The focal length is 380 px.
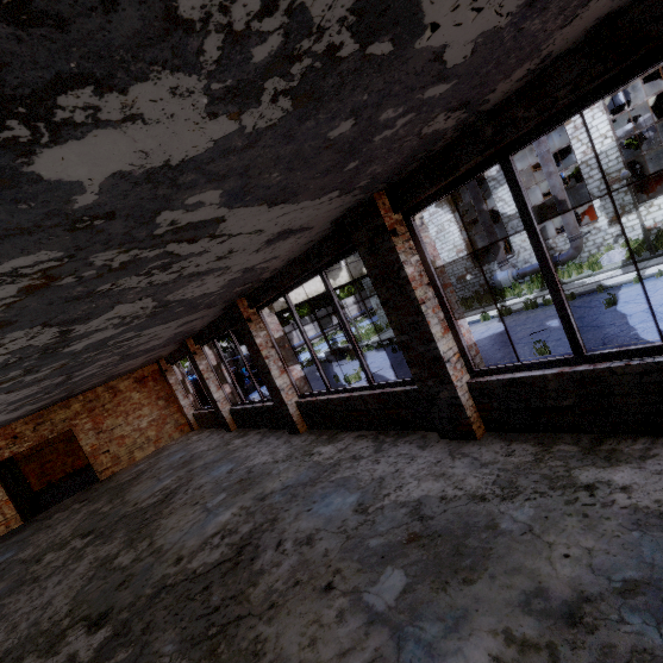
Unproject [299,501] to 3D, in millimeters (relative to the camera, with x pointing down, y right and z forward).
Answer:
(2356, -440, 5127)

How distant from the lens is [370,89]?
2.13 meters

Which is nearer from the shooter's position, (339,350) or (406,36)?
(406,36)

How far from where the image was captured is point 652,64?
2.67 meters

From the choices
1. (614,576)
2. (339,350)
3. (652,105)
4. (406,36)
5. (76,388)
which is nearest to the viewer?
(406,36)

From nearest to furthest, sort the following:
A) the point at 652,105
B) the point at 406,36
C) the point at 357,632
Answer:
1. the point at 406,36
2. the point at 357,632
3. the point at 652,105

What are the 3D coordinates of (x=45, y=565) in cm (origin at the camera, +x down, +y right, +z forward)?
(459, -556, 724)

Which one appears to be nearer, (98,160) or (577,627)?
(98,160)

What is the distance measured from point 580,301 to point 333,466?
11877 millimetres

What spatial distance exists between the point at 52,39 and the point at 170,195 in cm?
119

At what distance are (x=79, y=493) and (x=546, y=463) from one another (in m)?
15.4

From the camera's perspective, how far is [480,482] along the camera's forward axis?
3.76m

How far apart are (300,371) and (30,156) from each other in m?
7.27

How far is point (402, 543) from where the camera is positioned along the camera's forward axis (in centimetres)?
339

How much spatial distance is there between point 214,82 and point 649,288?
13967mm

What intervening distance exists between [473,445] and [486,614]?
2316mm

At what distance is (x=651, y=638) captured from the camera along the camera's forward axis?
186cm

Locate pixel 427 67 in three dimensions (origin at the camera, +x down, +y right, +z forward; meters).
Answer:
(-1.45, 0.53, 2.18)

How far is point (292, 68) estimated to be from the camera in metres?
1.67

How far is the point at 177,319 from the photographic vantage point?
705 cm

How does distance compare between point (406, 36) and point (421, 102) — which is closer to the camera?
point (406, 36)

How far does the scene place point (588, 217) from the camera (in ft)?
72.7

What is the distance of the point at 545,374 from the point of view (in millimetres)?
3872
